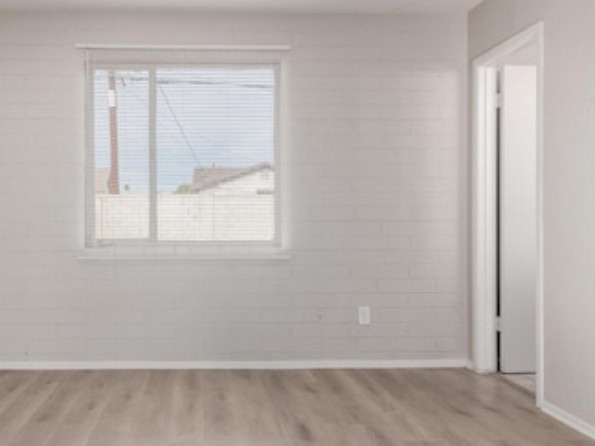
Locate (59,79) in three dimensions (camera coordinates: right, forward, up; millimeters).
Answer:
(-1741, 4377, 1049)

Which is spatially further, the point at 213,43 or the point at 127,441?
the point at 213,43

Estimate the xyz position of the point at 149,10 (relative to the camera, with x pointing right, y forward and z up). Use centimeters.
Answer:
(-108, 442, 155)

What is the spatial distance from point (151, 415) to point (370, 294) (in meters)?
1.97

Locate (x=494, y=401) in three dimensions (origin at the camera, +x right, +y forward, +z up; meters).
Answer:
(1.17, 4.05, -1.08)

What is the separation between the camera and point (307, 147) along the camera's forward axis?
4.70 m

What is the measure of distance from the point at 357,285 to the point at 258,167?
1.14m

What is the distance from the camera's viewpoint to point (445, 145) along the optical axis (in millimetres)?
4857

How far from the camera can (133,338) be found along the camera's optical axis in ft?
14.8

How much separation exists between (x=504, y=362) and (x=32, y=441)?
3.28 metres

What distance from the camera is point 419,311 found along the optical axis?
4.85 metres

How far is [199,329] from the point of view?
459 centimetres

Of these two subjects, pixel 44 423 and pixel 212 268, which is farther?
pixel 212 268

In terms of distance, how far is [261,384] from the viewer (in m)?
4.19

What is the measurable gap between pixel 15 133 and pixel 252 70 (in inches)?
71.2

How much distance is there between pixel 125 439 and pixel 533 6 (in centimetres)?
338

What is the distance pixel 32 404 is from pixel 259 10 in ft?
10.1

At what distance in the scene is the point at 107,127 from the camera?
4492 millimetres

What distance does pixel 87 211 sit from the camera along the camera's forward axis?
14.6 ft

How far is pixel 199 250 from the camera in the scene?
4605 millimetres

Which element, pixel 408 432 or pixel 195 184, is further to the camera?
pixel 195 184
